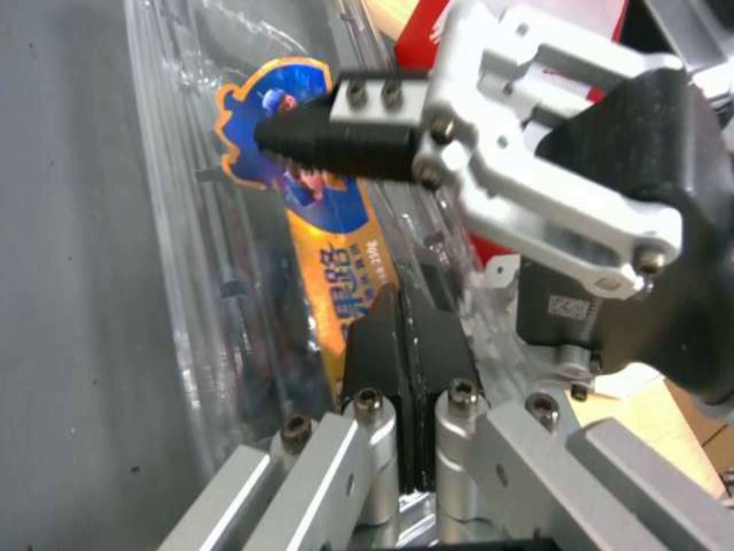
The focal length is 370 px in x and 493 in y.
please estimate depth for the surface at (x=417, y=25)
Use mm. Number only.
356
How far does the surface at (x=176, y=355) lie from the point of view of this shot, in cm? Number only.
11.9
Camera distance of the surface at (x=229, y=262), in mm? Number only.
144
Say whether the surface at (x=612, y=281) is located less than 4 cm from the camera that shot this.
no
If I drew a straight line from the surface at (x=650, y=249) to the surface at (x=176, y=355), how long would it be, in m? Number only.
0.132
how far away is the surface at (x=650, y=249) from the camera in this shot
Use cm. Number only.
8.0
